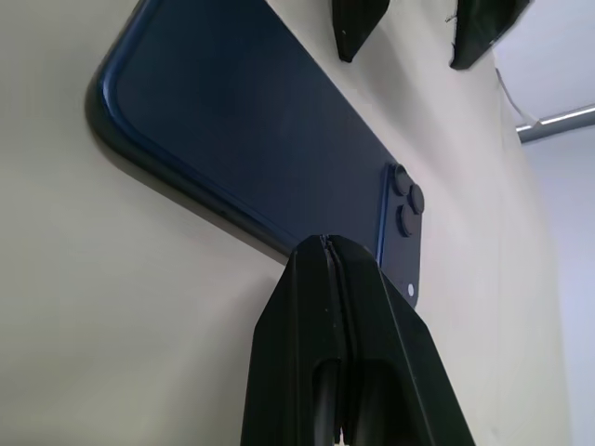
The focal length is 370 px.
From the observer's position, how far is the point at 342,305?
6.5 cm

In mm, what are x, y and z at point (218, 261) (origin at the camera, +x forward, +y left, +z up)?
(98, 20, -10)

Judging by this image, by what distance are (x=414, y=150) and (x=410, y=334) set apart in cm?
18.0

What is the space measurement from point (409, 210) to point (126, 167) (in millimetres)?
141

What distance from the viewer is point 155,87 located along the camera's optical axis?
0.251 ft

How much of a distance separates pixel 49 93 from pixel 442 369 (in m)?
0.09

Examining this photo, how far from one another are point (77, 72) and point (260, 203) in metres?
0.05

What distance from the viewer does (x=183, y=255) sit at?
0.295 feet

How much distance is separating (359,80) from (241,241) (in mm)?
108

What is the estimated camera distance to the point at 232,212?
0.293 feet

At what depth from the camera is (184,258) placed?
3.54 inches

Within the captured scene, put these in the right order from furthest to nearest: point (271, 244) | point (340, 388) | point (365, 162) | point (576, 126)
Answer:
point (576, 126)
point (365, 162)
point (271, 244)
point (340, 388)

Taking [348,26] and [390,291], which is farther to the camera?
[348,26]

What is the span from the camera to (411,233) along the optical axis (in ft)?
0.61

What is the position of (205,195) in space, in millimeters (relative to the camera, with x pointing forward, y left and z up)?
(84, 20, 6)

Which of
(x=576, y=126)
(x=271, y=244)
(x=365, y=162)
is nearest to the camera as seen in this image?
(x=271, y=244)

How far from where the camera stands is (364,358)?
0.06 meters

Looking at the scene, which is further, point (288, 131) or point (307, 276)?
point (288, 131)

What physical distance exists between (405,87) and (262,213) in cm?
17.2

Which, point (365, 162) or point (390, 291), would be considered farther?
point (365, 162)

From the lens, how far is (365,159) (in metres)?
0.16

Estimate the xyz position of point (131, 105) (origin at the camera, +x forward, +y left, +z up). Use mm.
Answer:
(78, 35, 25)

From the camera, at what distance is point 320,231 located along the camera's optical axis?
118 mm
